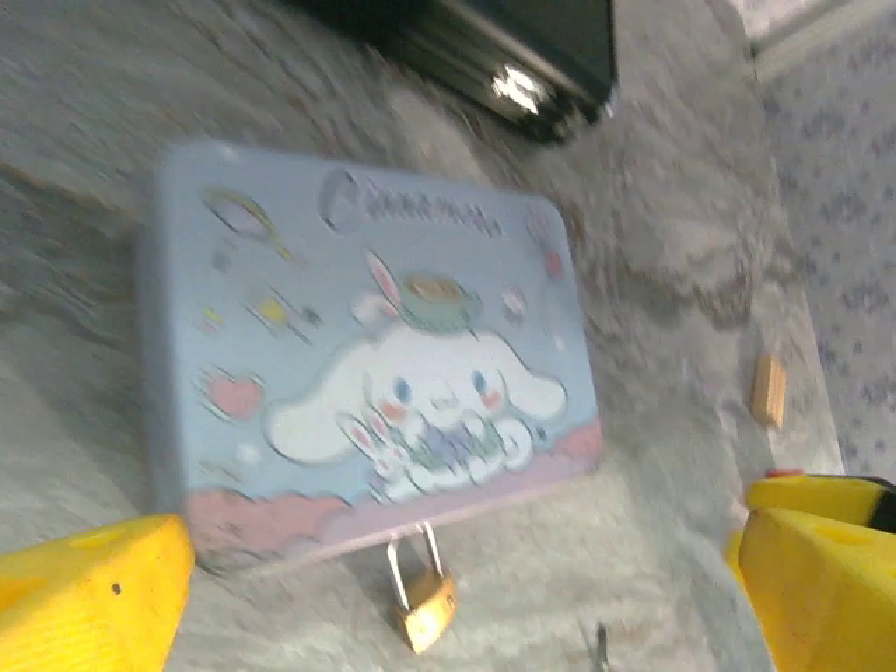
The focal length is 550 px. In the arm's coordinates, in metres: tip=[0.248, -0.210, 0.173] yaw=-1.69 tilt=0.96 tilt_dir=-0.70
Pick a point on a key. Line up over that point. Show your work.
Key: pixel (601, 646)
Going straight down, the gripper lands at: (281, 530)
Gap right in the image ≈ 0.227 m
Gap up in the image ≈ -0.071 m
Image right, in the arm's axes = (cos(yaw), sin(yaw)) = (cos(-1.69), sin(-1.69)) = (-0.119, -0.993)
Image up, in the arm's axes = (-sin(yaw), cos(yaw)) = (0.993, -0.119)
Move = gap right × image right + gap up × image up = 0.227 × (-0.119, -0.993) + (-0.071) × (0.993, -0.119) = (-0.098, -0.217) m
Target = tip + move = (0.248, -0.210) + (-0.098, -0.217) = (0.150, -0.427) m
Distance to move = √((-0.098)² + (-0.217)²) = 0.238 m
Lined up before moving (within 0.02 m)? 0.238 ≥ 0.02, so no
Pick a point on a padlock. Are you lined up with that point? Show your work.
Padlock: pixel (424, 611)
Going straight down, the gripper lands at: (281, 530)
Gap right in the image ≈ 0.088 m
Gap up in the image ≈ -0.036 m
Image right, in the arm's axes = (cos(yaw), sin(yaw)) = (cos(-1.69), sin(-1.69)) = (-0.119, -0.993)
Image up, in the arm's axes = (-sin(yaw), cos(yaw)) = (0.993, -0.119)
Move = gap right × image right + gap up × image up = 0.088 × (-0.119, -0.993) + (-0.036) × (0.993, -0.119) = (-0.046, -0.083) m
Target = tip + move = (0.248, -0.210) + (-0.046, -0.083) = (0.202, -0.293) m
Distance to move = √((-0.046)² + (-0.083)²) = 0.095 m
Lined up (within 0.02 m)? 0.095 ≥ 0.02, so no
